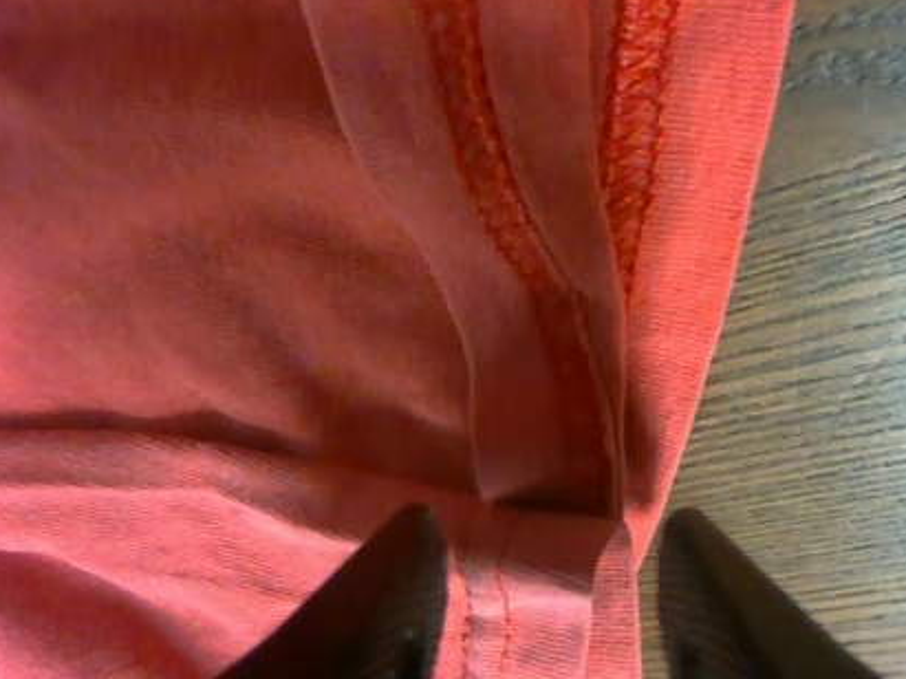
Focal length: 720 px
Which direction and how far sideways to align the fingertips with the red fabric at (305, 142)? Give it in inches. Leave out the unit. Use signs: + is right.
-1.3

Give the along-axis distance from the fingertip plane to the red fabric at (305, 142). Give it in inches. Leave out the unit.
0.8

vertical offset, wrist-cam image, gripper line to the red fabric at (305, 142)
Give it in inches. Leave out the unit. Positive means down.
-1.9

